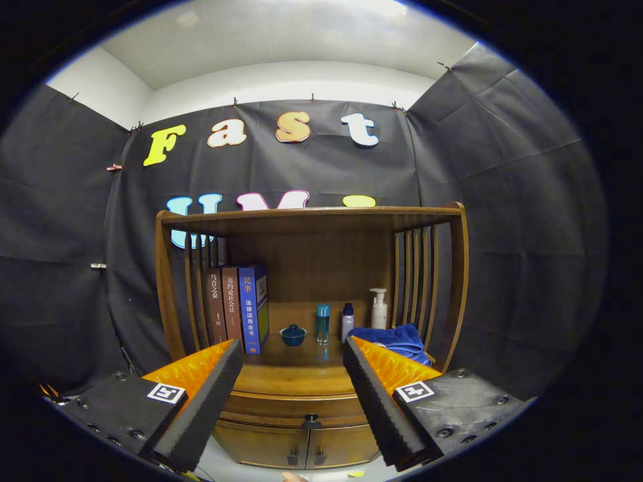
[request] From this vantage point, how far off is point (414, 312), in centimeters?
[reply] Depth: 51.5 centimeters.
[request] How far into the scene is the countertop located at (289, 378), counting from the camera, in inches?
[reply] It's 14.9 inches away.
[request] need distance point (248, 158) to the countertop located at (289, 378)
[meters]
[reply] It comes to 1.121 meters.
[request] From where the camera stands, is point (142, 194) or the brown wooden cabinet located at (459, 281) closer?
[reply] Looks like the brown wooden cabinet located at (459, 281).
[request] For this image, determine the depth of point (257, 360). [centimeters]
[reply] Maybe 45.4 centimeters.
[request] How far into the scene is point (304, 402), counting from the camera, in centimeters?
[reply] 29.5 centimeters or so.
